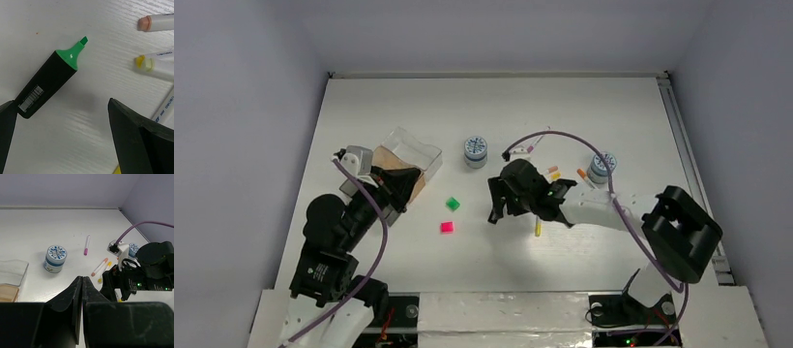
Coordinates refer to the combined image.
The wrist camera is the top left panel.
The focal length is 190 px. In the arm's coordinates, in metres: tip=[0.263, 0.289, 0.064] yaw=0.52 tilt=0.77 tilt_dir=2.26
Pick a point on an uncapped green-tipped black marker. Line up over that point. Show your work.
Uncapped green-tipped black marker: at (46, 83)
Going straight down, the gripper lands at: (69, 95)
Offset right in the image ≈ -0.018 m
Offset up in the image ≈ 0.014 m
Image right, in the arm's axes = (cos(yaw), sin(yaw)) = (cos(0.52), sin(0.52)) = (0.868, 0.497)
Image up, in the arm's axes = (-sin(yaw), cos(yaw)) = (-0.497, 0.868)
Move = offset right * image right + offset up * image up = -0.018 * (0.868, 0.497) + 0.014 * (-0.497, 0.868) = (-0.023, 0.003) m
New position = tip + move = (0.263, 0.289) + (-0.023, 0.003) = (0.240, 0.292) m
Distance to move = sqrt((-0.023)^2 + 0.003^2) = 0.023 m
Lined up to begin with (within 0.02 m)? 0.023 >= 0.02, so no
